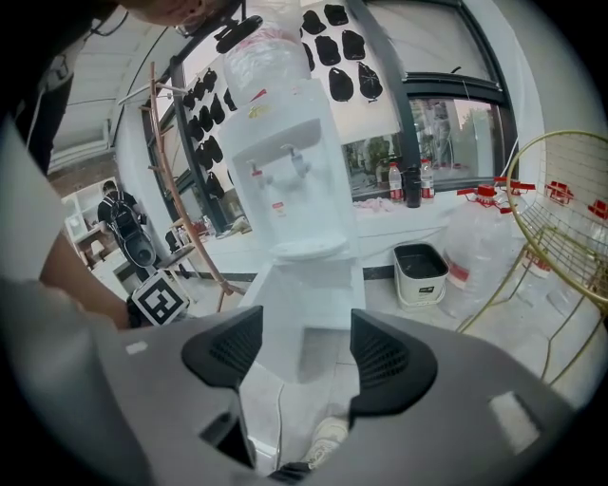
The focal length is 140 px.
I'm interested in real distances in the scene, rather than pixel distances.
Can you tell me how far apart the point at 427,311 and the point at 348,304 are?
36.9 cm

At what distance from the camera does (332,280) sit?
1.813 feet

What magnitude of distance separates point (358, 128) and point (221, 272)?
62.38 inches

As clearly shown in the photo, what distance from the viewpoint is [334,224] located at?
0.375 metres

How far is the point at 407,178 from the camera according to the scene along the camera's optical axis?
56.9 cm

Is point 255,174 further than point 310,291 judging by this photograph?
No

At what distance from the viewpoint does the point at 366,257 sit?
72.9 centimetres

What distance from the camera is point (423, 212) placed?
0.561m

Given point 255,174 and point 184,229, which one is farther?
point 184,229

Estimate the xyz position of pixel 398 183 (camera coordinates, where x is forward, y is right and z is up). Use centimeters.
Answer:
(64.4, 47.6, 29.0)

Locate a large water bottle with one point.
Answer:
[475,248]

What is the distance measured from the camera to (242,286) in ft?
3.625

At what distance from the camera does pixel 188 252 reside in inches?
41.03

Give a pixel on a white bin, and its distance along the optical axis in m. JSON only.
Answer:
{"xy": [420, 271], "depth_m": 0.534}

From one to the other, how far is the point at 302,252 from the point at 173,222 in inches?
86.27

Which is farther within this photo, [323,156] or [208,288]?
[208,288]

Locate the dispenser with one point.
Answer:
[295, 172]

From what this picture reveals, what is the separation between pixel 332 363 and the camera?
0.451m

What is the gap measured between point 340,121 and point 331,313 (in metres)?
1.083

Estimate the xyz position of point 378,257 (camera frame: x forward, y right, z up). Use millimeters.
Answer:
(707, 378, -95)
